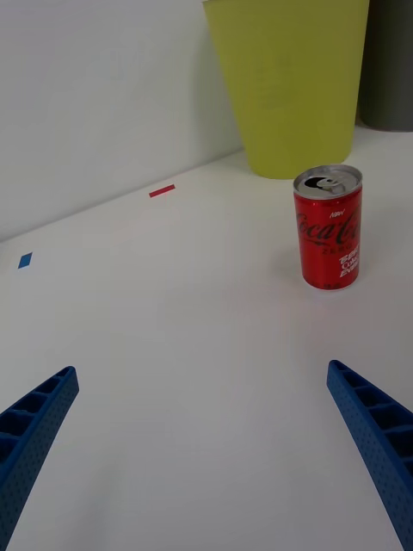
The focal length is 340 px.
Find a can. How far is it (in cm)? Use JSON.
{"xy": [329, 229], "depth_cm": 26.6}
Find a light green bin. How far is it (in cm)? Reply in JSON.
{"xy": [288, 87], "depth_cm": 40.0}
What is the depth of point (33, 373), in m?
0.340
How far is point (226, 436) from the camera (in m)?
0.232
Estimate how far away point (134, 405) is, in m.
0.275
